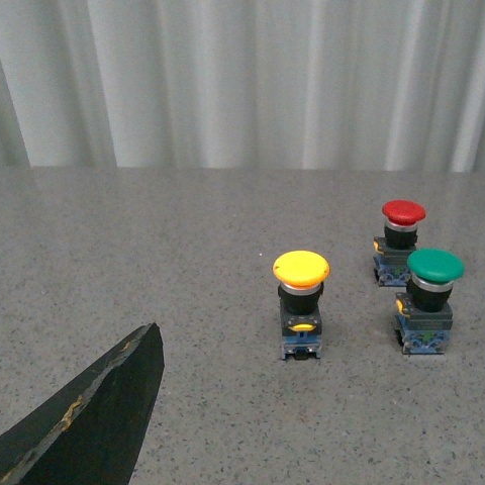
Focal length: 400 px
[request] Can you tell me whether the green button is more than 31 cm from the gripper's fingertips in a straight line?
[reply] no
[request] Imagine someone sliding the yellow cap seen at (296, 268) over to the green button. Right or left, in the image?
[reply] right
